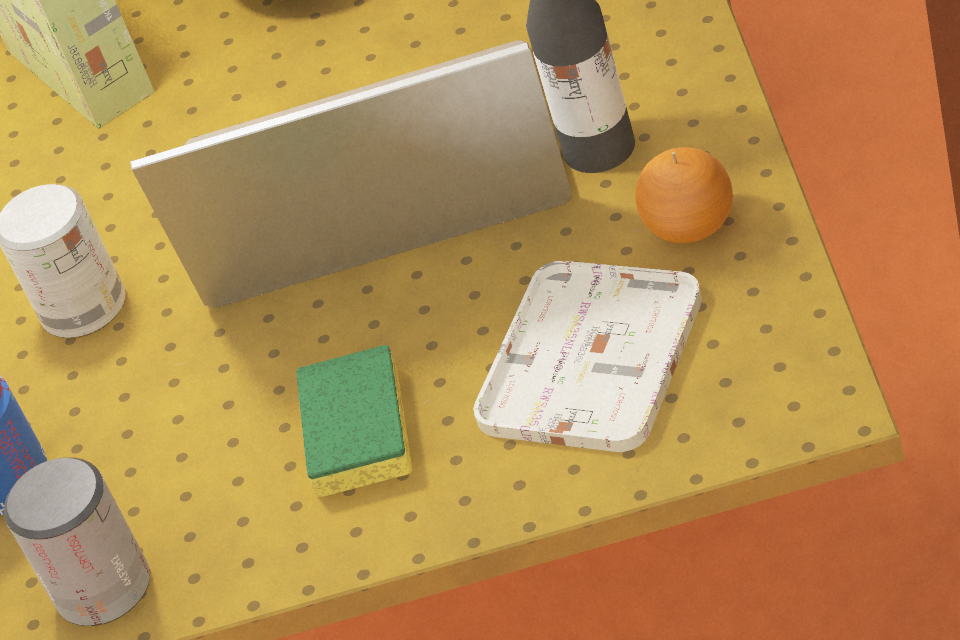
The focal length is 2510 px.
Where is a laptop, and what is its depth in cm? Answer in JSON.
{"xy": [358, 175], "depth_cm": 192.6}
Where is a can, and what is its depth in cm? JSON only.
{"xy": [77, 541], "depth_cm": 175.4}
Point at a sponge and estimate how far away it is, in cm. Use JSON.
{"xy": [353, 421], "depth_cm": 186.3}
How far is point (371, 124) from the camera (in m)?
1.880
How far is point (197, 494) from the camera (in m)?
1.888
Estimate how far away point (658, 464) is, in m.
1.800
